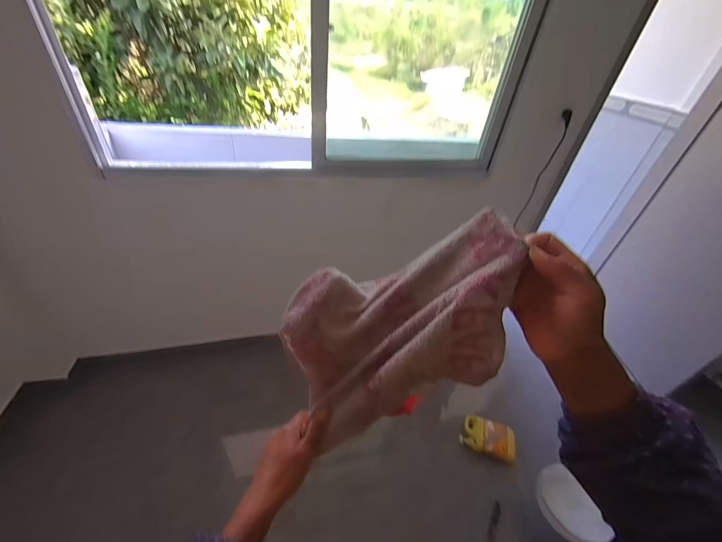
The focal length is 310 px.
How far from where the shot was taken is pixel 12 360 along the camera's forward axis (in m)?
1.207

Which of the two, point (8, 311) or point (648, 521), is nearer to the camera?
point (648, 521)

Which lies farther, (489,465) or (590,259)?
(590,259)

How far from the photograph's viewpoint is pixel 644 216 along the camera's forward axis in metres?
1.784

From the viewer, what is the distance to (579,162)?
2.232 meters

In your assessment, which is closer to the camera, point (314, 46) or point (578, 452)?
point (578, 452)

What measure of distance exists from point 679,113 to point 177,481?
9.798 feet

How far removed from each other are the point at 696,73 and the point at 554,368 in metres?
2.145

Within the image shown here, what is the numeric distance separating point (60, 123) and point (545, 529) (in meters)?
2.286

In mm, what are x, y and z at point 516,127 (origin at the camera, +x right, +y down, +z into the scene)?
(620, -566, 1211)

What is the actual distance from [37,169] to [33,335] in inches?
27.18

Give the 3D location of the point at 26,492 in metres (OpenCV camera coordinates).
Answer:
(-1.170, 0.776, 1.078)

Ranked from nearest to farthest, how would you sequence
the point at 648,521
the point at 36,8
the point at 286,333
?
the point at 648,521 < the point at 286,333 < the point at 36,8

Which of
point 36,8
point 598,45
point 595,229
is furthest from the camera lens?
point 595,229

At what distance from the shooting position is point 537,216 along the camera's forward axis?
1.492 m

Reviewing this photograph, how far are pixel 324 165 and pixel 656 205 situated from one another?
6.050ft

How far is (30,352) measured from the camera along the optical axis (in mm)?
1258

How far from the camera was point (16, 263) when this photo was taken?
46.49 inches

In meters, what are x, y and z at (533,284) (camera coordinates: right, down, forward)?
(0.173, 0.014, 0.306)

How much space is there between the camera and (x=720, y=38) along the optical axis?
1.388 metres

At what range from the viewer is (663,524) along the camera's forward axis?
0.243 metres

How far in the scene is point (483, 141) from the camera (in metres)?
1.333

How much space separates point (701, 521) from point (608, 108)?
2594 mm
